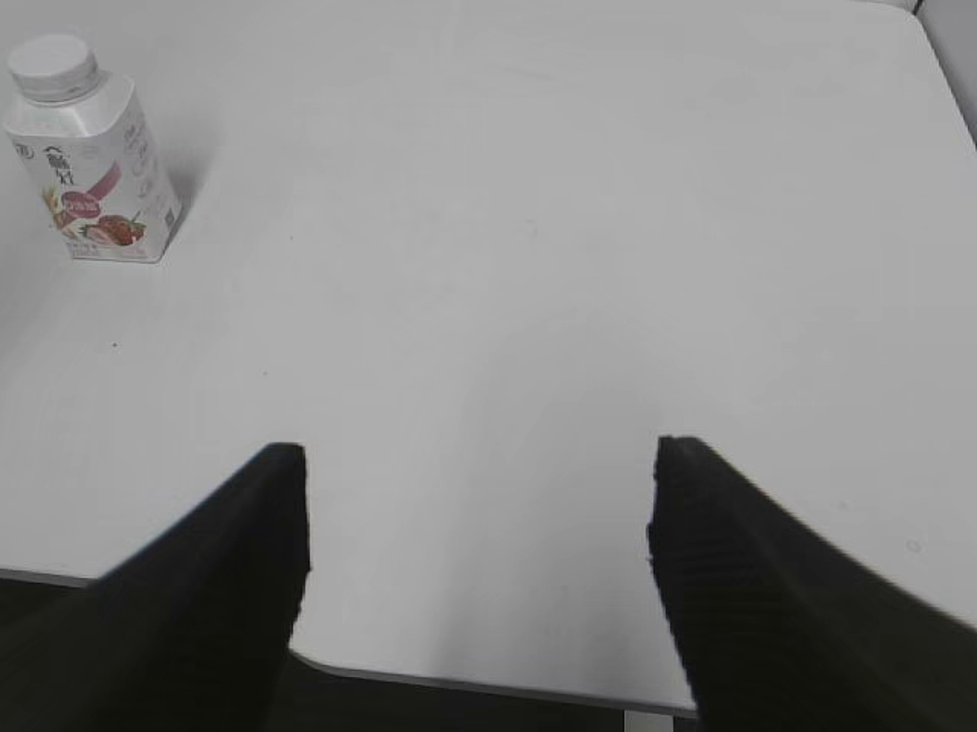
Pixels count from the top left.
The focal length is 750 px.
Quick one: the bottle relative to the gripper fingertips, in m, axes x right, y down, z forward?
(-0.207, -0.133, 0.257)
